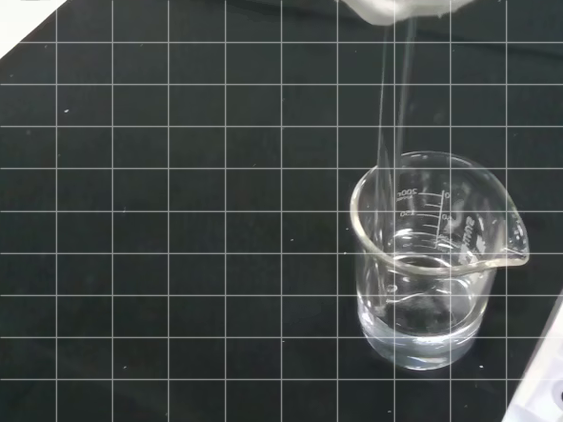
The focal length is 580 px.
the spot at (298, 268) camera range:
35.3cm.
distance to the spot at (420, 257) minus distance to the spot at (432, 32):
-16.1cm.
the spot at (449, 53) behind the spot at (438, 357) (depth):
16.7cm.
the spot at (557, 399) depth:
28.8cm.
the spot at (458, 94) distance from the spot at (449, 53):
4.9cm.
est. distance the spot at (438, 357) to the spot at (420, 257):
5.4cm.
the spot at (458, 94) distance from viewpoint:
43.1cm.
